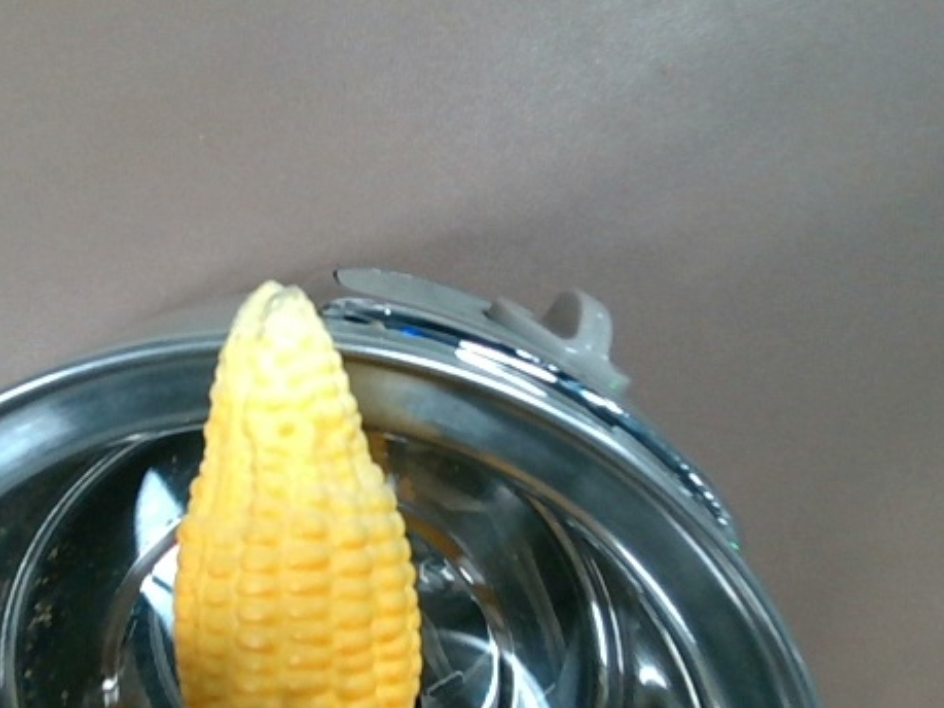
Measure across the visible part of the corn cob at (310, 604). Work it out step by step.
Real size ~ 4.0 cm
Endpoints: (173, 604), (418, 604)
Size in the image = 418 - 173 = 245 px
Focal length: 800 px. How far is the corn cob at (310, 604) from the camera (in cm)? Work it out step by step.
Depth = focal length * real size / size in the image = 800 * 4.0 / 245 = 13.1 cm
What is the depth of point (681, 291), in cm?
27.1
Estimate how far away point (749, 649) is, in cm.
15.8
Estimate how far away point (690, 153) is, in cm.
26.2
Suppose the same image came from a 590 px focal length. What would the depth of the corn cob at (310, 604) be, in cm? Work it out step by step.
Depth = focal length * real size / size in the image = 590 * 4.0 / 245 = 9.6 cm
